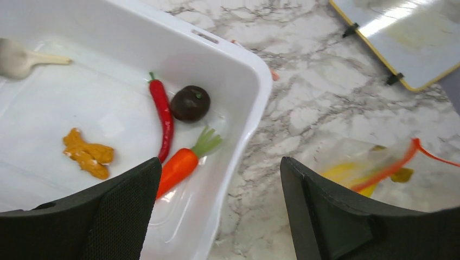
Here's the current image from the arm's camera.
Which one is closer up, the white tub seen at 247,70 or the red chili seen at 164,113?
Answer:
The white tub
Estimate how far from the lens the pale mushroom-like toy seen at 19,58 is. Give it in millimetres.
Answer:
374 millimetres
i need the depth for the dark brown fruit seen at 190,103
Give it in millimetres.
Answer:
370 millimetres
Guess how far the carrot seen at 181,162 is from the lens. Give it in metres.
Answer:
0.362 metres
